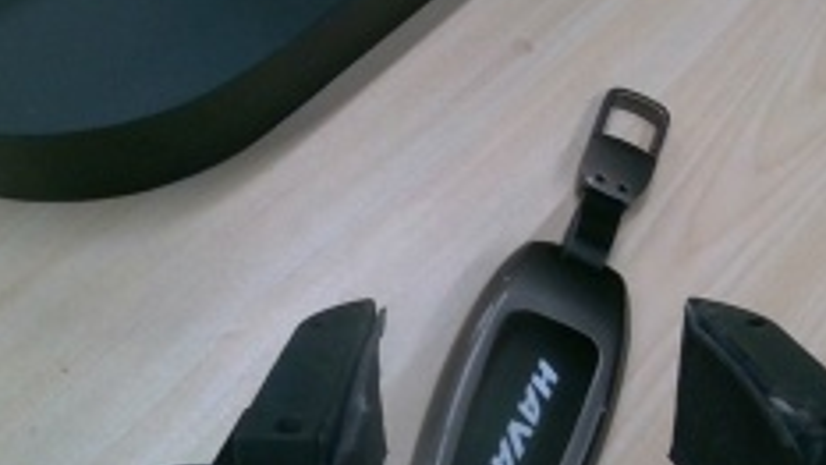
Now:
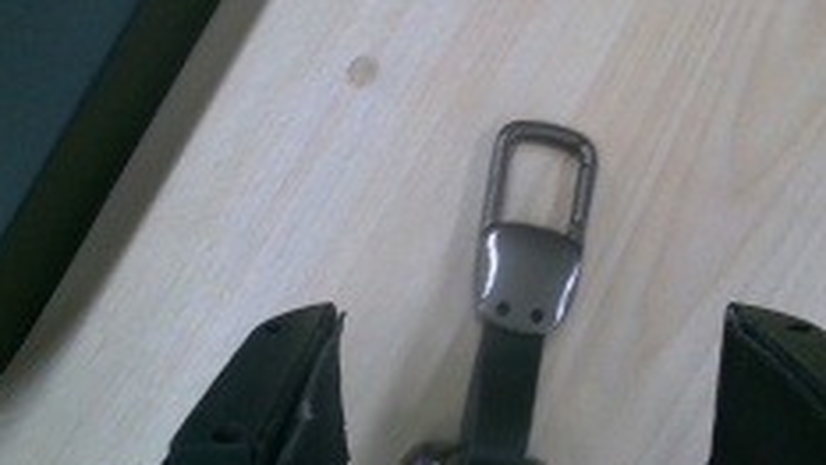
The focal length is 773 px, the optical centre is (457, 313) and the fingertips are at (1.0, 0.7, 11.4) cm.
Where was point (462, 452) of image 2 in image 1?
[562, 248]
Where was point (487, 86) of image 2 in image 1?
[602, 72]
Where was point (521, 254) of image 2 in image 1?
[615, 153]
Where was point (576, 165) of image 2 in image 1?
[653, 128]
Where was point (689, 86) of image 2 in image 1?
[732, 104]
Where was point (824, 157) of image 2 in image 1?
[818, 165]
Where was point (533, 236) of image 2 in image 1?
[625, 147]
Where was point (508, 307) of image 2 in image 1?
[603, 179]
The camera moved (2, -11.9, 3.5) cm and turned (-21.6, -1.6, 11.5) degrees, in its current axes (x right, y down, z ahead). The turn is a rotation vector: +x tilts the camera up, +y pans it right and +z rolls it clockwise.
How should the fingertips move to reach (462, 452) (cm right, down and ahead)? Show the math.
In image 1: (562, 248)
Lens distortion: small
Corrected for the turn = (562, 248) rotated by (21.6, 1.6, -11.5) degrees = (549, -96)
Shift in y = -96 - 452 = -548 px
Pixels from centre = -96 - 313 = -409 px
Depth = (focal length × move down - pixels from centre × move ahead) / shift = (773 × (-11.9) - (-409) × 3.5) / (-548) = (-9198.7 - (-1431.5)) / (-548) = -7767.2 / (-548) = 14.2 cm
Right of the camera = (x - centre x) × depth / focal length = (462 - 457) × 14.2 / 773 = 0.1 cm
Down from the camera = (y - centre y) × depth / focal length = (452 - 313) × 14.2 / 773 = 2.6 cm
Offset = (right, down, depth) - fingertips = (0.1, 2.6, 14.2) - (1.0, 0.7, 11.4) = (-0.9, 1.9, 2.8) cm
Between the fingers? no
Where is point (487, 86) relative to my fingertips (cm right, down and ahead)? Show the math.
In image 1: (602, 72)
Lens distortion: small
Corrected for the turn = (602, 72) rotated by (21.6, 1.6, -11.5) degrees = (564, -348)
Shift in y = -348 - 86 = -434 px
Pixels from centre = -348 - 313 = -661 px
Depth = (focal length × move down - pixels from centre × move ahead) / shift = (773 × (-11.9) - (-661) × 3.5) / (-434) = (-9198.7 - (-2313.5)) / (-434) = -6885.2 / (-434) = 15.9 cm
Right of the camera = (x - centre x) × depth / focal length = (487 - 457) × 15.9 / 773 = 0.6 cm
Down from the camera = (y - centre y) × depth / focal length = (86 - 313) × 15.9 / 773 = -4.7 cm
Offset = (right, down, depth) - fingertips = (0.6, -4.7, 15.9) - (1.0, 0.7, 11.4) = (-0.4, -5.4, 4.5) cm
Between the fingers? no
